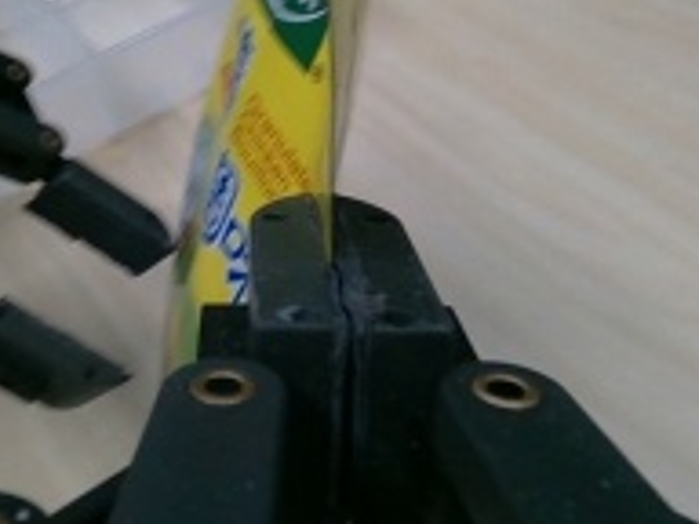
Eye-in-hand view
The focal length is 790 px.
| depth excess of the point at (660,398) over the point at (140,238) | 4 cm |
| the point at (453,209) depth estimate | 32 cm |
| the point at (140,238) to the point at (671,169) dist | 22 cm |
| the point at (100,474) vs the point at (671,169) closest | The point at (100,474) |
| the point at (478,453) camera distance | 7 cm |
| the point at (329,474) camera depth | 8 cm |
